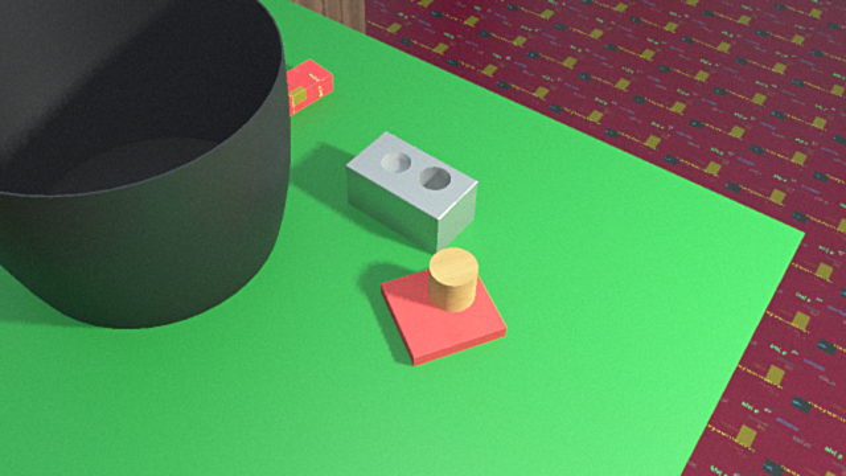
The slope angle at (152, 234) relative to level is 88 degrees.
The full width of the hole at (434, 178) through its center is 0.027 m.
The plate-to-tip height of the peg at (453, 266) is 0.034 m.
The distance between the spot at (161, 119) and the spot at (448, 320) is 0.335 m.
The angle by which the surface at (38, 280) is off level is 82 degrees.
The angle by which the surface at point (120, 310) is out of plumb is 12 degrees.
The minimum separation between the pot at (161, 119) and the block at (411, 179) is 0.046 m.
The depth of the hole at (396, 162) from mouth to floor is 0.008 m.
